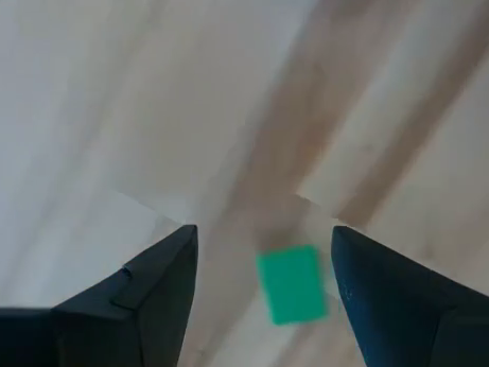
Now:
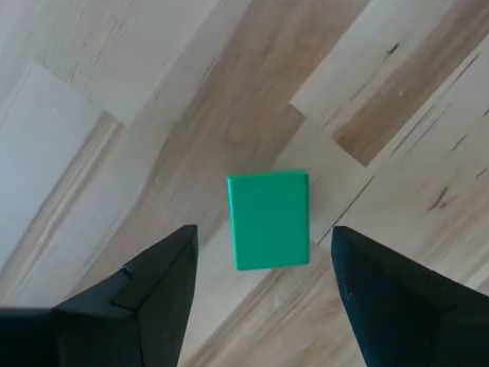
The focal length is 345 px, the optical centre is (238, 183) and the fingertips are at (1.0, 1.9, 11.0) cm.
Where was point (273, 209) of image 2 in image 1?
[293, 276]
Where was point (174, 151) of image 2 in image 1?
[216, 239]
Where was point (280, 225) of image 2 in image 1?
[301, 288]
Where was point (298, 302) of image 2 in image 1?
[327, 349]
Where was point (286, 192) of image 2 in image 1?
[301, 262]
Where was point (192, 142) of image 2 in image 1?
[229, 231]
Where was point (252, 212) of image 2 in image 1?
[279, 280]
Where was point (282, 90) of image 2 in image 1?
[289, 185]
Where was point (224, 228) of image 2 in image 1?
[259, 295]
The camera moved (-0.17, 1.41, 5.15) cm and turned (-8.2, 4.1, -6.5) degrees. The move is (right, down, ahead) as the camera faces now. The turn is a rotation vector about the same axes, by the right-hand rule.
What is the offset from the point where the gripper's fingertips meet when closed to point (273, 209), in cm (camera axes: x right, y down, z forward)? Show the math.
Same point in image 1: (293, 276)
Lens distortion: small
With the camera's turn undone = (293, 276) rotated by (8.2, -4.1, 6.5) degrees = (259, 228)
Parallax in y = 228 - 209 = 19 px
Pixels from centre = 228 - 183 = 45 px
Depth = (focal length * move down - pixels from centre * move ahead) / parallax = (345 * 1.41 - 45 * 5.15) / 19 = (486.45 - 231.75) / 19 = 254.7 / 19 = 13.4 cm
Right of the camera = (x - centre x) * depth / focal length = (273 - 238) * 13.4 / 345 = 1.4 cm
Down from the camera = (y - centre y) * depth / focal length = (209 - 183) * 13.4 / 345 = 1.0 cm
From the fingertips = (right, down, depth) - fingertips = (1.4, 1.0, 13.4) - (1.0, 1.9, 11.0) = (0.4, -0.9, 2.4) cm
Would the fingertips close on that exact spot? no
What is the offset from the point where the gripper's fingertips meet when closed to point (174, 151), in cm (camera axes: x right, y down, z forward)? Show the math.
Same point in image 1: (216, 239)
Lens distortion: small
With the camera's turn undone = (216, 239) rotated by (8.2, -4.1, 6.5) degrees = (188, 185)
Parallax in y = 185 - 151 = 34 px
Pixels from centre = 185 - 183 = 2 px
Depth = (focal length * move down - pixels from centre * move ahead) / parallax = (345 * 1.41 - 2 * 5.15) / 34 = (486.45 - 10.3) / 34 = 476.15 / 34 = 14.0 cm
Right of the camera = (x - centre x) * depth / focal length = (174 - 238) * 14.0 / 345 = -2.6 cm
Down from the camera = (y - centre y) * depth / focal length = (151 - 183) * 14.0 / 345 = -1.3 cm
From the fingertips = (right, down, depth) - fingertips = (-2.6, -1.3, 14.0) - (1.0, 1.9, 11.0) = (-3.6, -3.2, 3.0) cm
Would the fingertips close on that exact spot? no
